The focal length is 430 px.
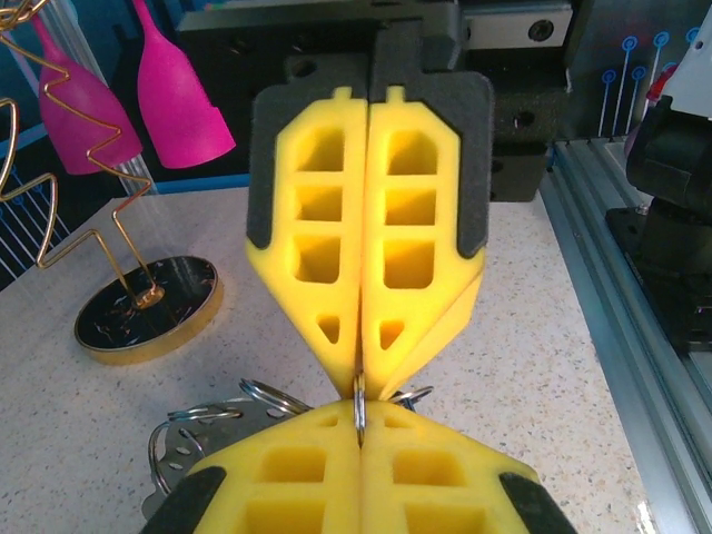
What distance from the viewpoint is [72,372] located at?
16.64 inches

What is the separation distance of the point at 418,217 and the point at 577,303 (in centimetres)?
34.7

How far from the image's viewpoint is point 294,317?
8.9cm

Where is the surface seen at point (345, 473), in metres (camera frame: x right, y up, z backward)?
(-0.002, -0.031, -0.064)

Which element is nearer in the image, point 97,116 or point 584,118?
point 97,116

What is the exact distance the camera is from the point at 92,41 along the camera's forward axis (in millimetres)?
674

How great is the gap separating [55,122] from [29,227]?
25.4cm

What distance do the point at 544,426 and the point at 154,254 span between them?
51.0 centimetres

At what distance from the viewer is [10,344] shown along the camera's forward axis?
47.5 cm

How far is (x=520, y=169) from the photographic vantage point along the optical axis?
0.442 ft

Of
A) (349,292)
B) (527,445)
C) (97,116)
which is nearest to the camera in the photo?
(349,292)

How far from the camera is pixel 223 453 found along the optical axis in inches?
2.73

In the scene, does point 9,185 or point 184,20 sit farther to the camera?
point 9,185

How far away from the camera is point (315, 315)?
0.09 m

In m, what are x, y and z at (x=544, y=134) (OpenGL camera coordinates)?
(0.055, 0.039, -0.126)

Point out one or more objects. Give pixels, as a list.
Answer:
- thin silvery ring (358, 404)

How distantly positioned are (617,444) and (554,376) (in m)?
0.06

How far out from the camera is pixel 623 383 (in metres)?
0.32
